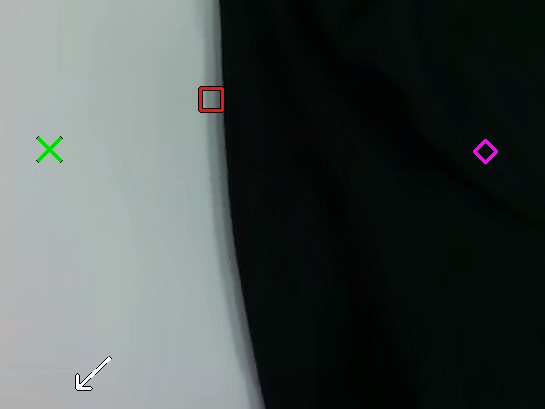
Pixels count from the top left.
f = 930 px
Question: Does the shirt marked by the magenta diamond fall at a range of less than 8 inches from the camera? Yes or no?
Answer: no

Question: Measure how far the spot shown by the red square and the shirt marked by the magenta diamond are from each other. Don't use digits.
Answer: four inches

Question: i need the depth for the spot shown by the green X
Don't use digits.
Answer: eight inches

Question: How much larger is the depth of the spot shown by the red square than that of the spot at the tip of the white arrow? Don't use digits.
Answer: two inches

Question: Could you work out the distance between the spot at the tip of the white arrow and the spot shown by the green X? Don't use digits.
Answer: two inches

